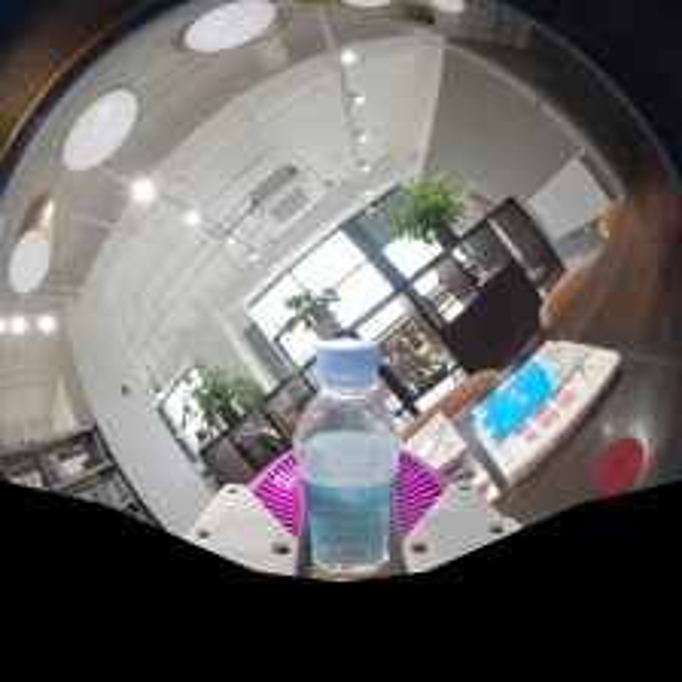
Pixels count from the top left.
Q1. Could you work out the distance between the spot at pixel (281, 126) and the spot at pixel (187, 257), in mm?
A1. 2651 millimetres.

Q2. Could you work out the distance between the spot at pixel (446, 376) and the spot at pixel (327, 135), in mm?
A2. 4327 millimetres.

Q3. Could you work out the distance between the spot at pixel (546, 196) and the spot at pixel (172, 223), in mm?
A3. 5208 millimetres.

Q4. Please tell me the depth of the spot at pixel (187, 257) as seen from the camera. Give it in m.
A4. 3.856 metres.

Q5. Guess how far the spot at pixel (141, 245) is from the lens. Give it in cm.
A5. 279.7 centimetres.

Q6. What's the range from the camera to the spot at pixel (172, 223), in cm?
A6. 298.8 centimetres.

